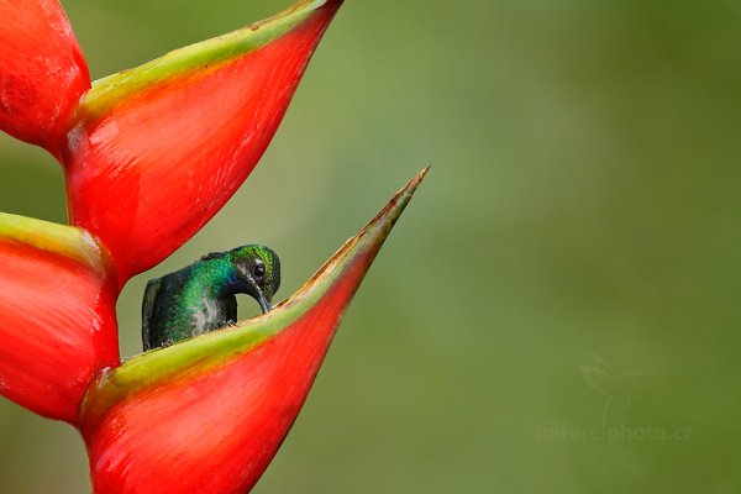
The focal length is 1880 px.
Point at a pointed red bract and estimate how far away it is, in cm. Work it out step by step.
Pixel: (224, 388)
Edge pixels: (95, 492), (421, 178)
Span in pixels = sqrt((421 - 95)^2 + (492 - 178)^2) = 453 px
Physical span ≈ 15.0 cm
Depth = focal length * physical span / span in pixels = 1880 * 15.0 / 453 = 62.3 cm
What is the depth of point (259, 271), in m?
0.753
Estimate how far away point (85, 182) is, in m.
0.636
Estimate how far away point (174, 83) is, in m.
0.635
